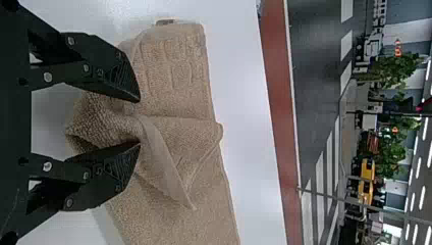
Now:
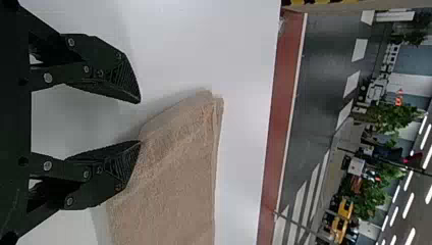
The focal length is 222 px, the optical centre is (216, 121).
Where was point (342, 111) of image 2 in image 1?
[343, 75]
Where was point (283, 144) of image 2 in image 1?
[291, 119]
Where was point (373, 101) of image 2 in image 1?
[372, 58]
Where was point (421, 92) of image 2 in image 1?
[419, 37]
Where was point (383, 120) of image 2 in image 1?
[387, 75]
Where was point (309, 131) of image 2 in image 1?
[314, 101]
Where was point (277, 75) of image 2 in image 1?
[269, 50]
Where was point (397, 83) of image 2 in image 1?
[393, 34]
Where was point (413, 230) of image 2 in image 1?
out of view
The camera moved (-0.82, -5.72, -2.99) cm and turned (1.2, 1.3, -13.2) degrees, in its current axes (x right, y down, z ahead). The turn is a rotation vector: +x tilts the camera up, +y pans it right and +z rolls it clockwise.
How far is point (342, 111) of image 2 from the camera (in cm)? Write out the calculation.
Same point in image 1: (343, 75)
Lens distortion: small
With the camera's turn undone = (343, 75) rotated by (-1.2, -1.3, 13.2) degrees = (343, 109)
Parallax in y = 109 − 111 = -2 px, too small to triangulate
Depth by eye ≈ 636.8 cm
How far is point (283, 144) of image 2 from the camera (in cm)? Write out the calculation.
Same point in image 1: (291, 119)
Lens distortion: small
With the camera's turn undone = (291, 119) rotated by (-1.2, -1.3, 13.2) degrees = (283, 140)
Parallax in y = 140 − 144 = -4 px, too small to triangulate
Depth by eye ≈ 318.4 cm
